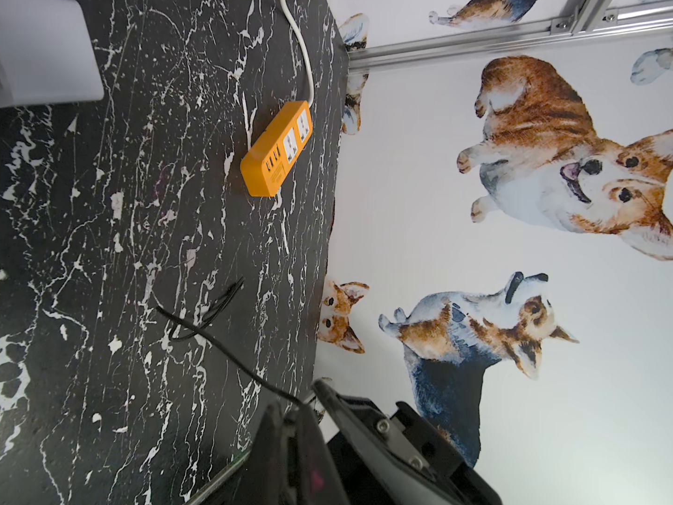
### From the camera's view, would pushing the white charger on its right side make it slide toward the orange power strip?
no

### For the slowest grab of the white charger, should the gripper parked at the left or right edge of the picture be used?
right

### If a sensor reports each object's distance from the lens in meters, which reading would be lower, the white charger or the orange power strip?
the white charger

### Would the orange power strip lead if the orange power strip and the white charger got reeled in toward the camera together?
no

